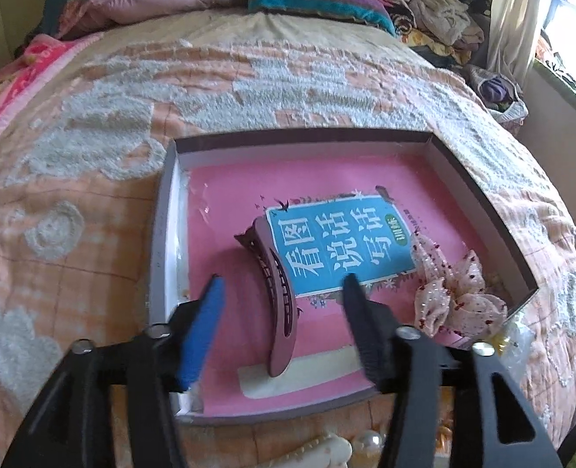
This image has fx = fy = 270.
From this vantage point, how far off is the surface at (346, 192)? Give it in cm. 25.1
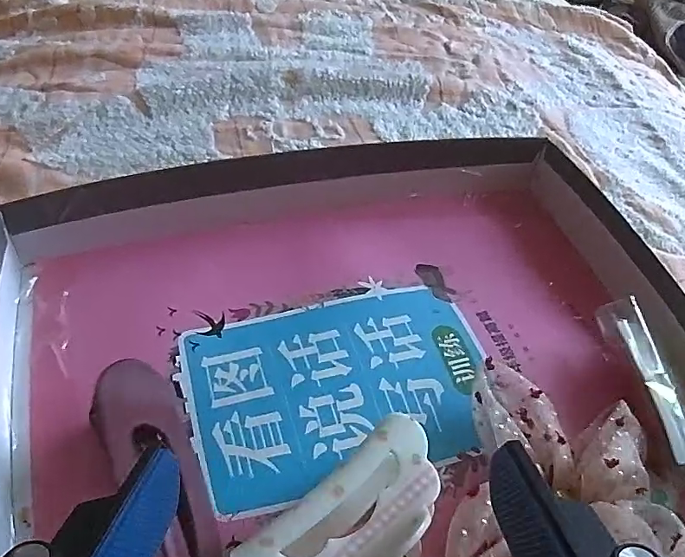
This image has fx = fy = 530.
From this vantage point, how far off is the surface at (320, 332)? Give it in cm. 22.1
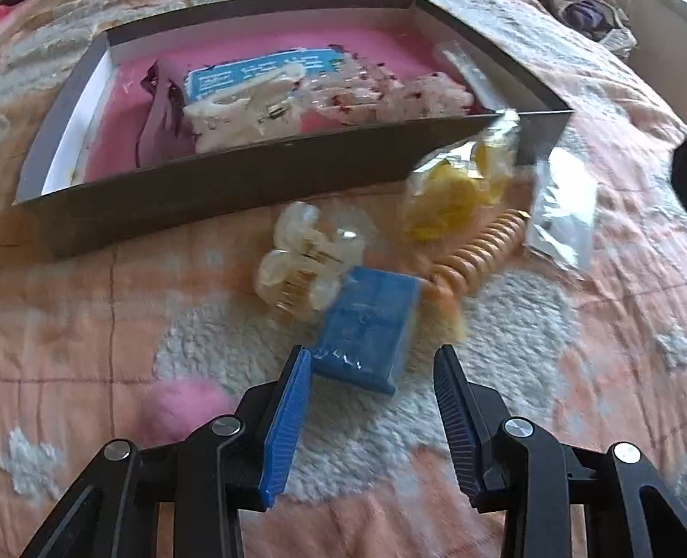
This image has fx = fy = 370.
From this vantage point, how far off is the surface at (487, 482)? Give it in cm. 6.2
